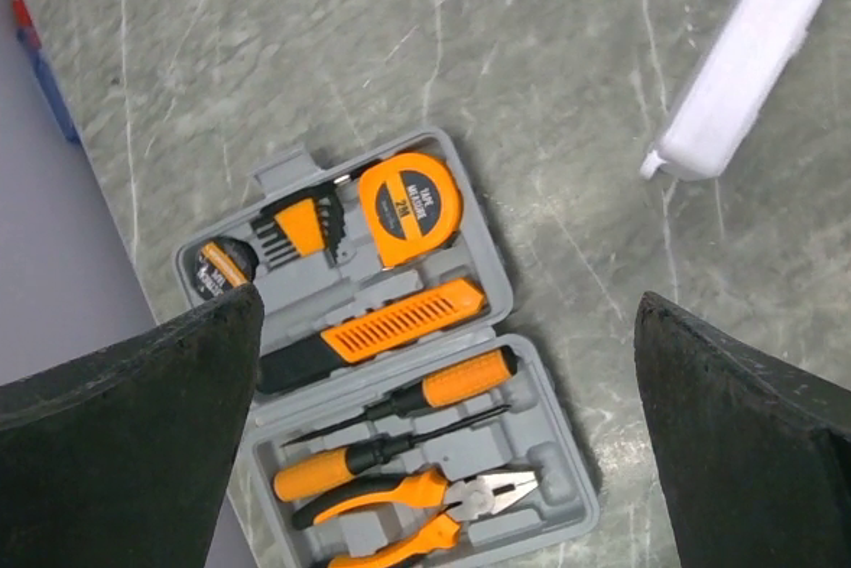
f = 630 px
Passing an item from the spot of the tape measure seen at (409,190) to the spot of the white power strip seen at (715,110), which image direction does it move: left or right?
right
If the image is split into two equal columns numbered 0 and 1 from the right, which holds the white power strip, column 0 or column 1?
column 0
